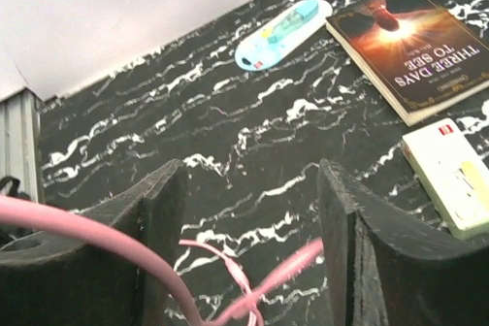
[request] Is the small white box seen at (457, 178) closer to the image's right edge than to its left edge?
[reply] yes
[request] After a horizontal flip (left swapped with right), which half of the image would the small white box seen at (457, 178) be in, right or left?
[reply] left
